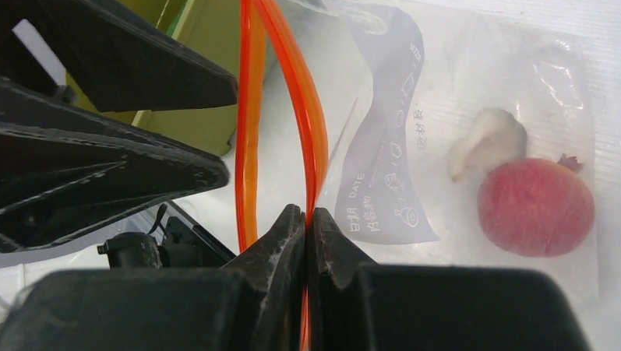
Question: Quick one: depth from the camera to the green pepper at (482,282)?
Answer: I can't answer that: there isn't a green pepper in the photo.

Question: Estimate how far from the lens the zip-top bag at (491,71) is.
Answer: 30.7 cm from the camera.

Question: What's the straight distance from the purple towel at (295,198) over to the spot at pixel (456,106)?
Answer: There isn't a purple towel in this view.

